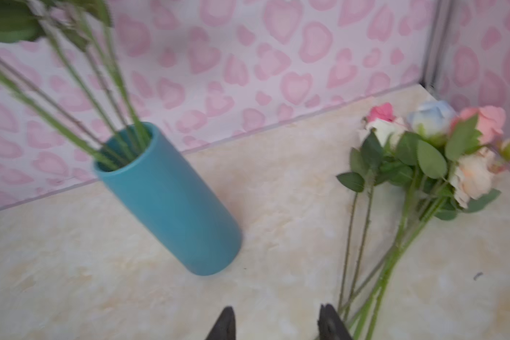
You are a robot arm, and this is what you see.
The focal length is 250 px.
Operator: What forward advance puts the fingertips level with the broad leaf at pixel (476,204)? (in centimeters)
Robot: Estimated 22.0 cm.
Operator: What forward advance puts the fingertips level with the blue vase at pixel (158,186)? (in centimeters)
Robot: Estimated 15.5 cm.
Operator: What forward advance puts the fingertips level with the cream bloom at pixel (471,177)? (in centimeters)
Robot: Estimated 21.4 cm.
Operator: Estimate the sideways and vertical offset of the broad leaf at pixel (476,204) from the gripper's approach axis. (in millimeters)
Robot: It's 278 mm right and 92 mm down.
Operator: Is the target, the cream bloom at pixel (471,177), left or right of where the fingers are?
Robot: Looks like right.
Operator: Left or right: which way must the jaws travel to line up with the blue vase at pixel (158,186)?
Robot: Left, no doubt.
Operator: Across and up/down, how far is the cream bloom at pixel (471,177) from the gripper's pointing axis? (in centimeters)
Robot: It's 25.2 cm right and 5.0 cm down.
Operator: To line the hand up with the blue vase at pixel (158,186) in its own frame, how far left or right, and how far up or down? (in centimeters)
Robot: The gripper should go 11.5 cm left and 2.9 cm down.
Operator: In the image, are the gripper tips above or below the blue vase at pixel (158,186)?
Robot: The gripper tips appear below the blue vase at pixel (158,186) in the image.
